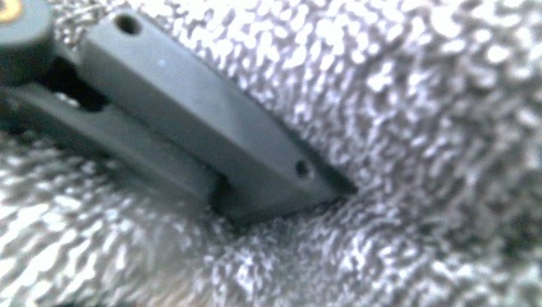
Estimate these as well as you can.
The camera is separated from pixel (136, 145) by 3.8 cm.
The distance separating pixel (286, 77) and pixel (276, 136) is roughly 1.0 cm.
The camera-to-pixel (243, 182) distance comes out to 4.1 cm.
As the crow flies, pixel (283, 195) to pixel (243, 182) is 0.6 cm.
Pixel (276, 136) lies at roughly 4.0 cm from the camera.
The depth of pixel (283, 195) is 4.0 cm.
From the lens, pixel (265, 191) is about 4.1 cm away.
